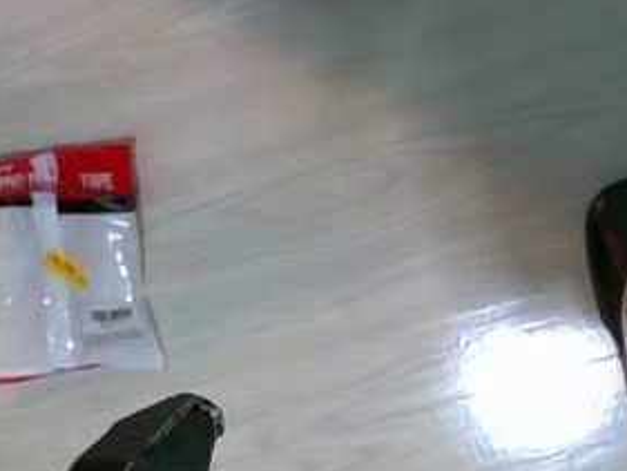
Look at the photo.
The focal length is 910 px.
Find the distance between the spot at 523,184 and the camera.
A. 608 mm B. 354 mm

A

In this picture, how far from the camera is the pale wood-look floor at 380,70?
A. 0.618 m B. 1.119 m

A

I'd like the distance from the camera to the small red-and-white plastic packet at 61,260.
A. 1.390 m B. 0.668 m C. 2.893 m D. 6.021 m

B

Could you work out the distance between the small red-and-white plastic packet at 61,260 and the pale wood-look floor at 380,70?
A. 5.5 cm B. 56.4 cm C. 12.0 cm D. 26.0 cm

D

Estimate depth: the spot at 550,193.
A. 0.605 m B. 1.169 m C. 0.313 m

A

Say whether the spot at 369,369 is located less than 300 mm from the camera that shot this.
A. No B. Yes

A

